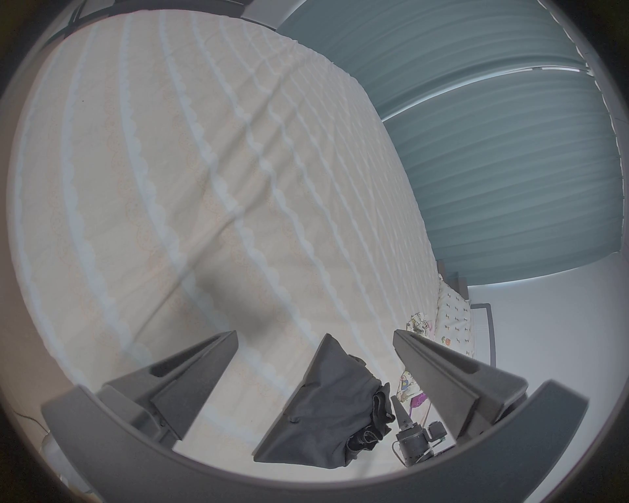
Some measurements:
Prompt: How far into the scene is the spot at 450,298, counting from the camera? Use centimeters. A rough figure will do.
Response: 111 cm

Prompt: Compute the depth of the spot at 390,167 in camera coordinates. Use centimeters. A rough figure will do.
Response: 71 cm

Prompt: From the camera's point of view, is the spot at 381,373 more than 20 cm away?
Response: Yes

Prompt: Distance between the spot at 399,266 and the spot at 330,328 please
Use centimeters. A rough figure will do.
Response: 39 cm

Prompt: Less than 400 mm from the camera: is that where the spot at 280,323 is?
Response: Yes

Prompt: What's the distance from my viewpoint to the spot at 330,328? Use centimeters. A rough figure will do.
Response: 26 cm

